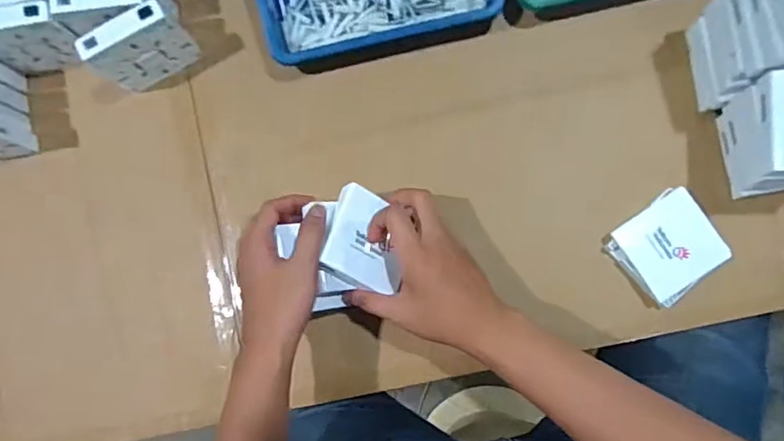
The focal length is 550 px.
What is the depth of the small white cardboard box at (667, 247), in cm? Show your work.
Opposite edges: (628, 277), (705, 214)
Physical span ≈ 10.0 cm
Span in the image = √((705 − 628)² + (277 − 214)²) = 99 px
Distance from the camera = focal length × physical span ÷ span in the image = 550 × 10.0 ÷ 99 = 55.6 cm
